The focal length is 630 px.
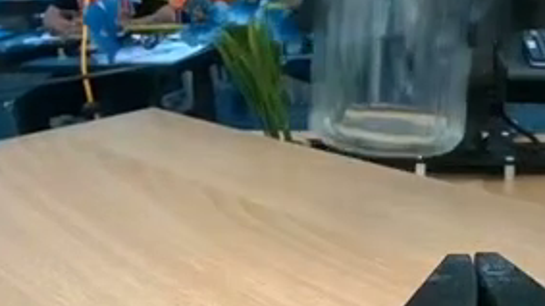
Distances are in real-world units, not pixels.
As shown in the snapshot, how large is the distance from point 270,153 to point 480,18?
170 millimetres

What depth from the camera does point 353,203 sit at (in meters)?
0.29

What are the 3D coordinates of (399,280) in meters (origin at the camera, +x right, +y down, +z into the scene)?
(0.045, 0.045, 0.215)

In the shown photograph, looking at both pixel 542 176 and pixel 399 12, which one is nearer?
pixel 399 12

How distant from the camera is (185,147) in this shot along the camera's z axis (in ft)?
1.31

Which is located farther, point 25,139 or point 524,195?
point 524,195

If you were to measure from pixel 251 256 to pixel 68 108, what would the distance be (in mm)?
2639

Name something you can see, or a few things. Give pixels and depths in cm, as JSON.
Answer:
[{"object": "board", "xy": [201, 249], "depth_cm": 25.8}, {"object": "vase", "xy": [391, 8], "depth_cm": 22.3}]

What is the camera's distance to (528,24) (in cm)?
27.3

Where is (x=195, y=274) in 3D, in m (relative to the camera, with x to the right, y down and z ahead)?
(-0.027, 0.045, 0.238)

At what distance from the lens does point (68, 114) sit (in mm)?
2765

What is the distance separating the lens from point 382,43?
0.23 m

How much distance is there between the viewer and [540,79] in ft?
3.16

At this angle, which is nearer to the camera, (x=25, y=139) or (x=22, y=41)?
(x=25, y=139)

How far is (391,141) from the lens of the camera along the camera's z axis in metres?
0.24

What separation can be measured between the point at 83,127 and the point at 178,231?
20.9 centimetres

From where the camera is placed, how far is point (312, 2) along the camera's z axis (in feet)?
0.84

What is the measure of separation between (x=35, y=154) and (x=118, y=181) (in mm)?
84
